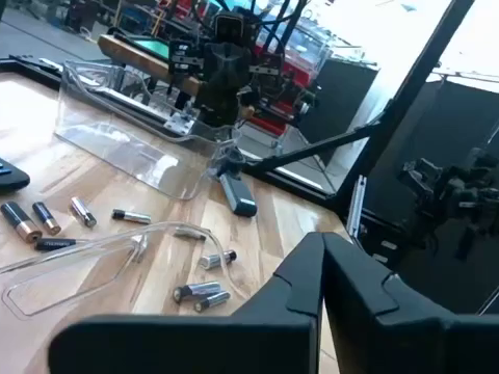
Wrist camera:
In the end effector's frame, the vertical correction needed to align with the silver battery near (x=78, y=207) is 3.6 inches down.
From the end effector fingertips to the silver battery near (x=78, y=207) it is 14.5 inches.
